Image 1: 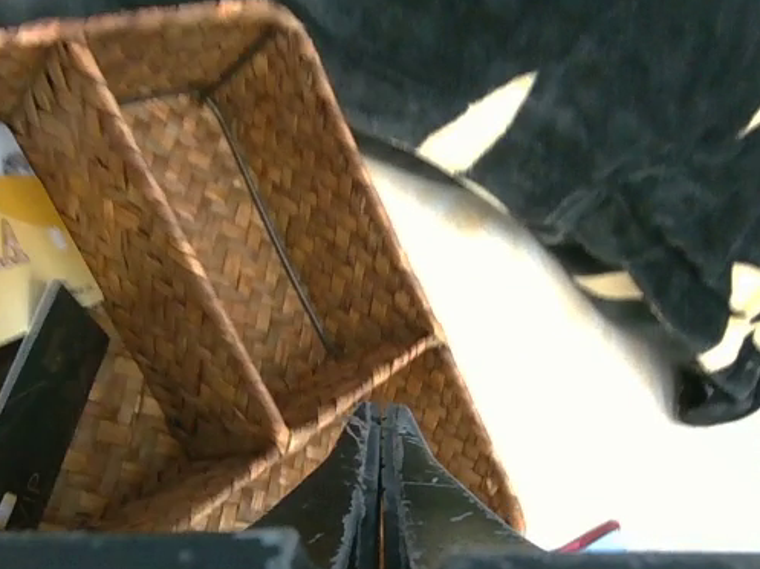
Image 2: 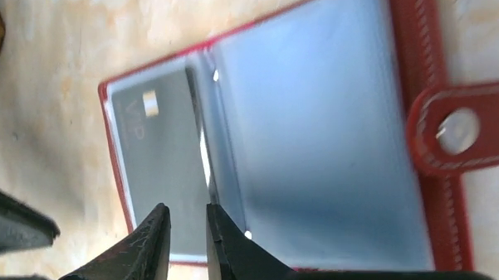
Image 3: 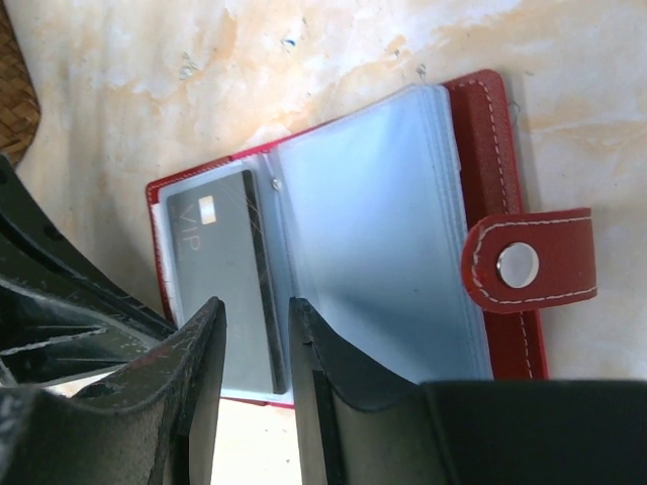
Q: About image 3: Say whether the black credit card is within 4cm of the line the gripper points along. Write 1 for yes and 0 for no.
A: 1
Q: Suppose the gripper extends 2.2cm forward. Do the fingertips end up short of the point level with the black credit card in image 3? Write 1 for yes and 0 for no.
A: 1
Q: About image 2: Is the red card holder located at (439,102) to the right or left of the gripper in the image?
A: Right
